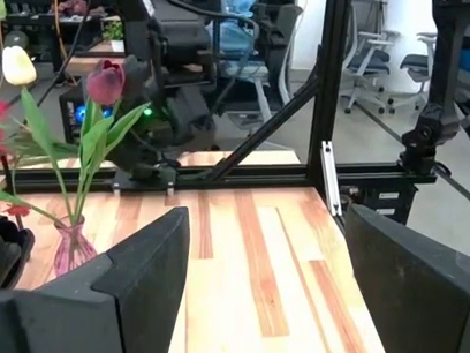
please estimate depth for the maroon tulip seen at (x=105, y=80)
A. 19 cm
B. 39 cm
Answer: B
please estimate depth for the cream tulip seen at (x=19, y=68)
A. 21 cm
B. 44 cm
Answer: B
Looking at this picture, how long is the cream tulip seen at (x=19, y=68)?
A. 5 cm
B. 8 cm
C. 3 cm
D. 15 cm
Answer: A
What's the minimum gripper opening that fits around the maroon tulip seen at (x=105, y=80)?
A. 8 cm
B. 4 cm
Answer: B
